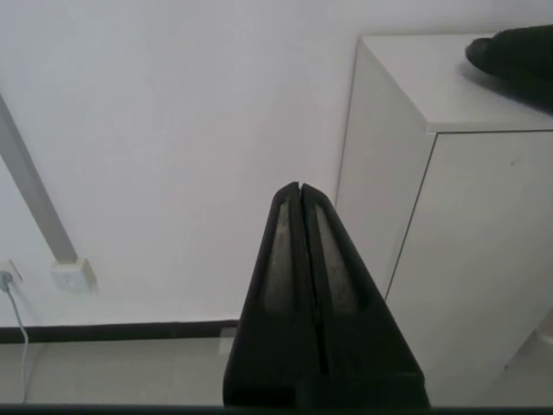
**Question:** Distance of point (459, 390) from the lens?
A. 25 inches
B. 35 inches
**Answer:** A

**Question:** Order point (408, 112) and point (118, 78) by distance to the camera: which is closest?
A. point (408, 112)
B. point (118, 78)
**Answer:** A

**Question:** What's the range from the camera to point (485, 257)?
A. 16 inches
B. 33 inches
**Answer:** A

